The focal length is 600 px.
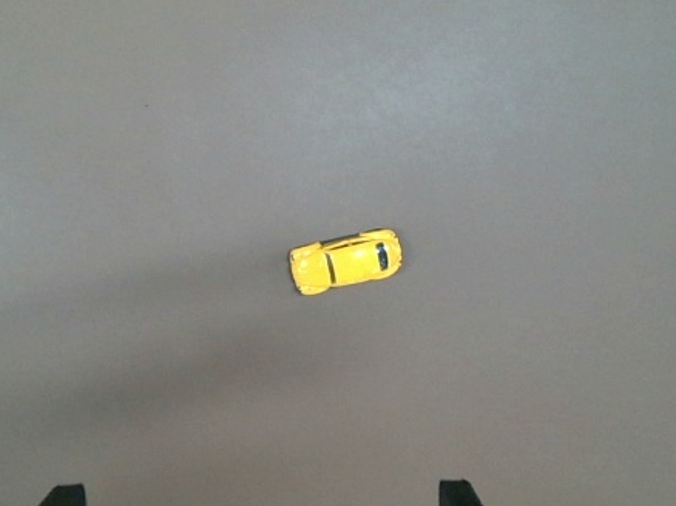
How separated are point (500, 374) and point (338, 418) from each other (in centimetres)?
17.1

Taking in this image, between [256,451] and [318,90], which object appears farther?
[256,451]

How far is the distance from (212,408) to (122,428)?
3.87 inches

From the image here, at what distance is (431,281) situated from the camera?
598 mm

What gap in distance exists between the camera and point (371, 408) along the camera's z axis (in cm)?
61.3

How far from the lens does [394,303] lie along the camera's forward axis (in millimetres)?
599

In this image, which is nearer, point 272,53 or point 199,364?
point 272,53

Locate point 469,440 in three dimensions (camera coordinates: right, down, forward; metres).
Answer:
(0.136, 0.195, 0.621)

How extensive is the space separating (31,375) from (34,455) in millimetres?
90

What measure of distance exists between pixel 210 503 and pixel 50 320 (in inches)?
10.11

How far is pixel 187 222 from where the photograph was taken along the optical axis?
22.86 inches

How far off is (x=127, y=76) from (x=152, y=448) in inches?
14.85

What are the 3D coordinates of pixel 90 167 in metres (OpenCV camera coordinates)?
(-0.241, -0.083, 0.570)

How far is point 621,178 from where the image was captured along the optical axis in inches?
23.15

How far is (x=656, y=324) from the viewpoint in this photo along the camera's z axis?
609 mm

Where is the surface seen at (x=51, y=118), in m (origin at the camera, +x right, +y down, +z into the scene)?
(-0.276, -0.130, 0.562)

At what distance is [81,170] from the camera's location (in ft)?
1.871

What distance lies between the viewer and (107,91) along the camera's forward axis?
561 millimetres

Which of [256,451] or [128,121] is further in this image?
[256,451]

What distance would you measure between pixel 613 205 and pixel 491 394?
220 mm

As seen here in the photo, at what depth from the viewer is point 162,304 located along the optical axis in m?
0.591
